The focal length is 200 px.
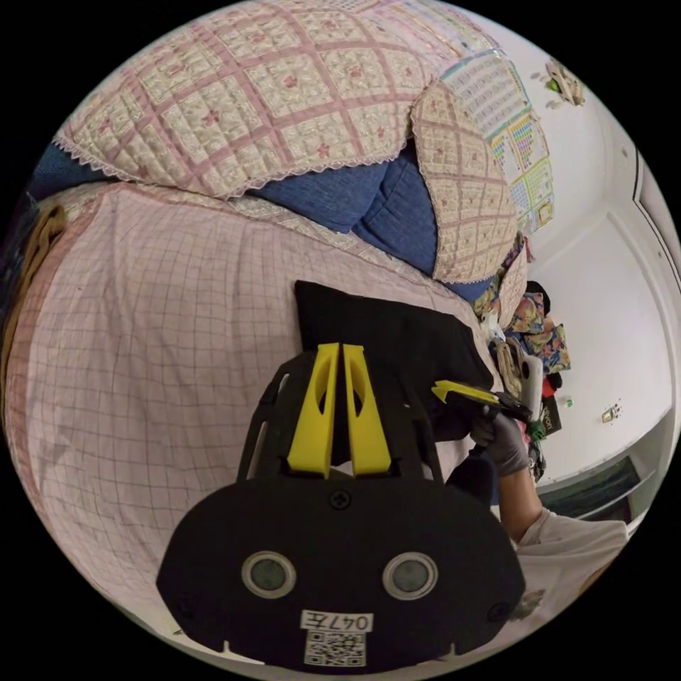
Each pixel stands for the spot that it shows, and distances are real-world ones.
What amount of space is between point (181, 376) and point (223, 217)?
573 millimetres

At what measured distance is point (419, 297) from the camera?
1.116m

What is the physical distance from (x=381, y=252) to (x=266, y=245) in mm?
771

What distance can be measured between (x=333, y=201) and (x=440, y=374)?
93.6cm

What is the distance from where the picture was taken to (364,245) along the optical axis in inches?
41.44

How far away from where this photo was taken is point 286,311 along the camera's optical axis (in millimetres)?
535

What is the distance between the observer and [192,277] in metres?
0.408

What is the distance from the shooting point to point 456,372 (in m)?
0.999

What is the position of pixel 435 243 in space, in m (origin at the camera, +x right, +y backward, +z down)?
(0.573, -1.090, -0.655)

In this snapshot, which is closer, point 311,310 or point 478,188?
point 311,310

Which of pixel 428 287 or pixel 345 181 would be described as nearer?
pixel 345 181

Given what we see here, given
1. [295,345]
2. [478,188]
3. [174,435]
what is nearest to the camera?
[174,435]

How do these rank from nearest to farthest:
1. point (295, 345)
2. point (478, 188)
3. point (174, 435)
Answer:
point (174, 435)
point (295, 345)
point (478, 188)

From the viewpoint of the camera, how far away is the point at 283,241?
0.653m

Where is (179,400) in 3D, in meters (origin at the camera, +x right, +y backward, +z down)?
(-0.317, -0.302, 0.101)

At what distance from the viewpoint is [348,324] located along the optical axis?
2.073ft

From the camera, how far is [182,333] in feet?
1.152

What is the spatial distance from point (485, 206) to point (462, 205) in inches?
10.63

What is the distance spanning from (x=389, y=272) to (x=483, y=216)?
0.906 meters

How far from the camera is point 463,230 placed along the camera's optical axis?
42.32 inches

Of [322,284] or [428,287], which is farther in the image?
[428,287]

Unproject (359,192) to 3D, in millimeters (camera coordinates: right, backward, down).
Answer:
(72, -776, -727)

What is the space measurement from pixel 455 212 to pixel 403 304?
73.7cm
